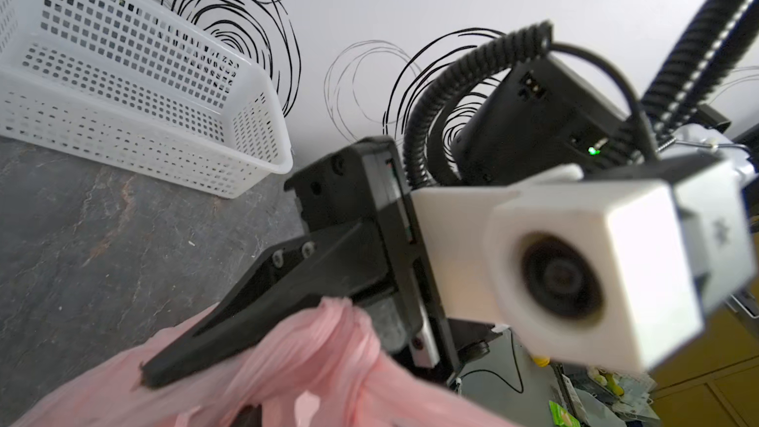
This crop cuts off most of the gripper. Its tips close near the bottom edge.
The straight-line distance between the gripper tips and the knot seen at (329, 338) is 0.8 inches.
